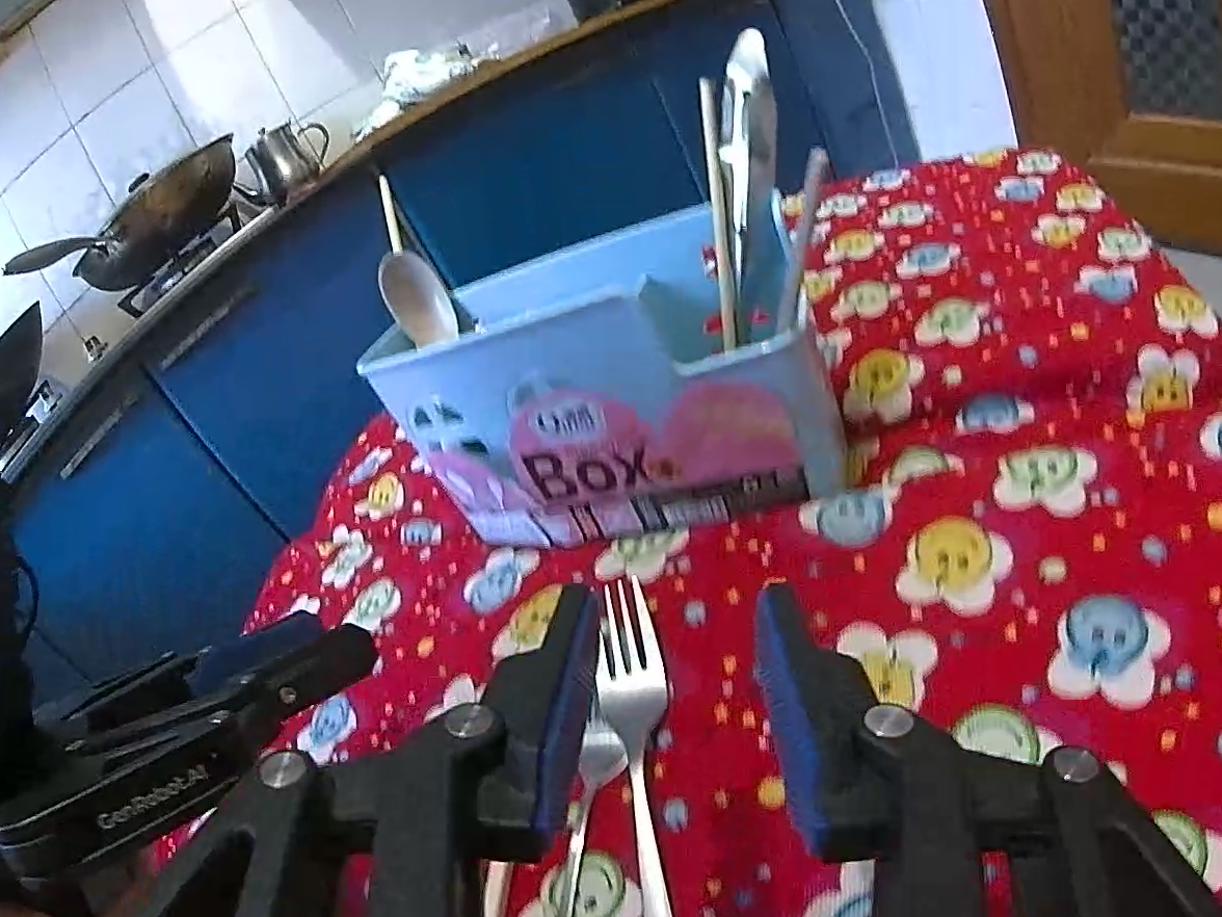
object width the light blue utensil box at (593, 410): 12.7 cm
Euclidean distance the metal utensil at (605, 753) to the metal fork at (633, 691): 2.3 cm
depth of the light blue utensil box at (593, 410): 23.5 cm
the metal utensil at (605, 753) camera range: 19.2 cm
